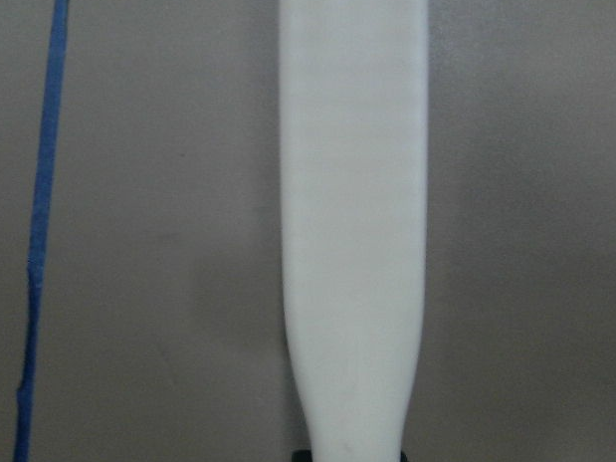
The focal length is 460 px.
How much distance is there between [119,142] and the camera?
0.777ft

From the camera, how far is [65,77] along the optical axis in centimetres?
24.1

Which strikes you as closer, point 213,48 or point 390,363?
point 390,363

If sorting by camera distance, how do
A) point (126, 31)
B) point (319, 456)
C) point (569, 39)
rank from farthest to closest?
point (126, 31), point (569, 39), point (319, 456)

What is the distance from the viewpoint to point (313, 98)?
0.360 ft

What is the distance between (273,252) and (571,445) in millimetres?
163

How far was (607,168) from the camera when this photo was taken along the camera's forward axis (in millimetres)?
210

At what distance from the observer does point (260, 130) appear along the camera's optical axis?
0.228m

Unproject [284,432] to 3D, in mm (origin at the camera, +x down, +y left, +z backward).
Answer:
(98, 12, -224)

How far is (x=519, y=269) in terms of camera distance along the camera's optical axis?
0.213m

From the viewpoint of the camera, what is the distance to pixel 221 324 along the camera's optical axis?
0.229m

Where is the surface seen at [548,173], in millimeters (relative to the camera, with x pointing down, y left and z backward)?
(-26, -111, -212)

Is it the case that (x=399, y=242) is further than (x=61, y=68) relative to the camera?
No

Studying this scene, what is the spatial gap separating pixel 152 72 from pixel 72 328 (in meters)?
0.138

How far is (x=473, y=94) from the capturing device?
0.217 meters

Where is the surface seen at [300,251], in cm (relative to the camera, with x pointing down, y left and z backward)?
(0.5, 0.2, -10.8)

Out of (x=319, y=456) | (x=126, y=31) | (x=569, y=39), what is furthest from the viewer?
(x=126, y=31)

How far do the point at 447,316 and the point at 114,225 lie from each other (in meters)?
0.171

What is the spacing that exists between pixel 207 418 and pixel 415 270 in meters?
0.165

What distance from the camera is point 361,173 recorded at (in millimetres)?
108

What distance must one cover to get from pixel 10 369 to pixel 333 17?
0.243 metres

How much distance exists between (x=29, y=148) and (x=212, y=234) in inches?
4.32
